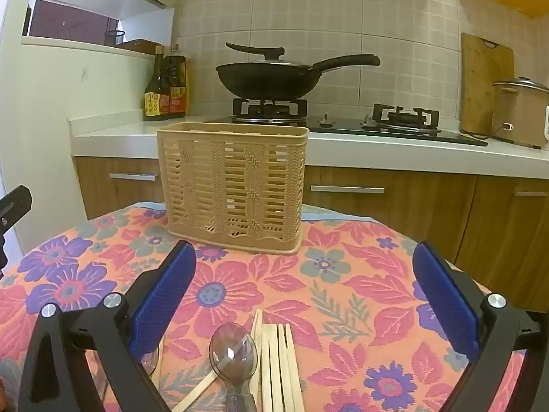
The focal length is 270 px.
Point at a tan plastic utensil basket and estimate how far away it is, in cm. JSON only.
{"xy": [232, 180], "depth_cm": 29.7}
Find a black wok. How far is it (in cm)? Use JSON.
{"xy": [270, 78], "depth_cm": 66.1}
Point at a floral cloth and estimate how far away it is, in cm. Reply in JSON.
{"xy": [378, 366], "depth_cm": 16.5}
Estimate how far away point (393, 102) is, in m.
1.049
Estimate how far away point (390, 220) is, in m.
0.547
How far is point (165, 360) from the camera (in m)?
0.151
